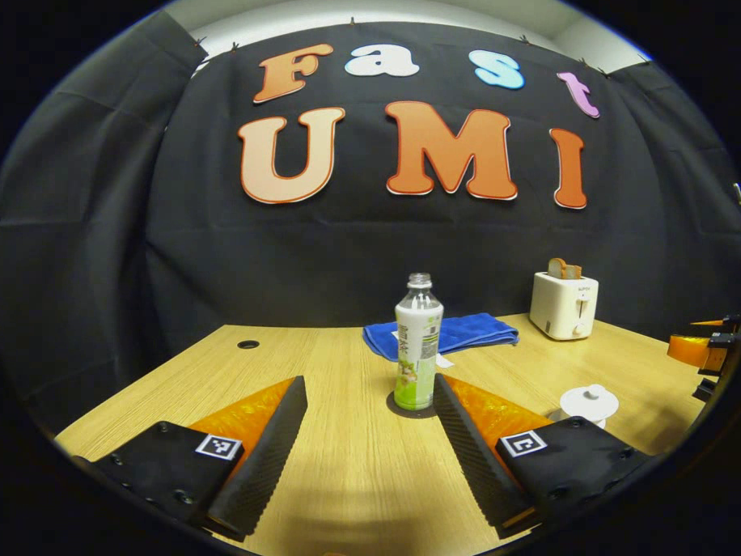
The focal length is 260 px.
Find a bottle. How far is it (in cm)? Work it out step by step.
Position in the image: (417, 346)
Endpoints: (397, 341), (439, 342)
Size in the image = sqrt((439 - 397)^2 + (342 - 341)^2) = 42 px
True size: about 5.5 cm
Distance = focal length * true size / size in the image = 260 * 5.5 / 42 = 34.0 cm
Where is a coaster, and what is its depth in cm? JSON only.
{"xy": [420, 413], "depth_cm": 33.0}
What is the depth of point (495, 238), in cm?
70.7
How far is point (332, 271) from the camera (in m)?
0.728
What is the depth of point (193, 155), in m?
0.670
